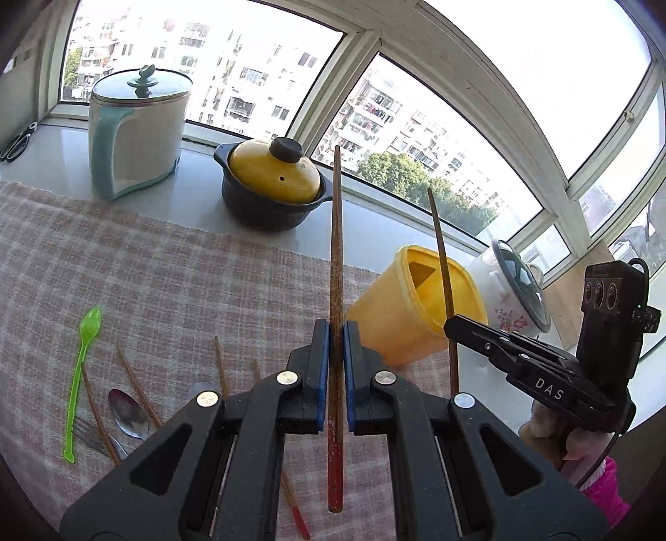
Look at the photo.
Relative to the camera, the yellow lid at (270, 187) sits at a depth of 31.8 centimetres.
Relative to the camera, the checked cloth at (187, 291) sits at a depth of 26.2 centimetres.
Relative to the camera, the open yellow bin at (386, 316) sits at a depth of 26.5 centimetres.
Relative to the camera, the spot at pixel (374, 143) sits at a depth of 52.8 centimetres.
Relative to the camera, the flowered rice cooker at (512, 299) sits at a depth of 42.7 centimetres.
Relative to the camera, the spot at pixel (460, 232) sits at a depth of 78.6 centimetres.
